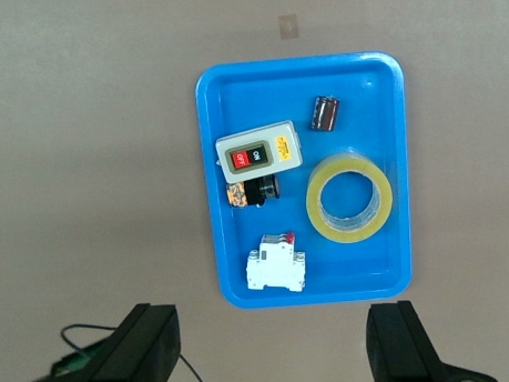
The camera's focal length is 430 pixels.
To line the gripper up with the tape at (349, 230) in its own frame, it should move 73 mm to the right and 59 mm down.
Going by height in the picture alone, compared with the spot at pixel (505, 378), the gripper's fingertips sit higher.
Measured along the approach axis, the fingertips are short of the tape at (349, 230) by 393 mm.
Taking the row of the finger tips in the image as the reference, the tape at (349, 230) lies above it.
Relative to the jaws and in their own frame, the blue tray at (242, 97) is 68 mm to the left, 114 mm up and 417 mm forward.
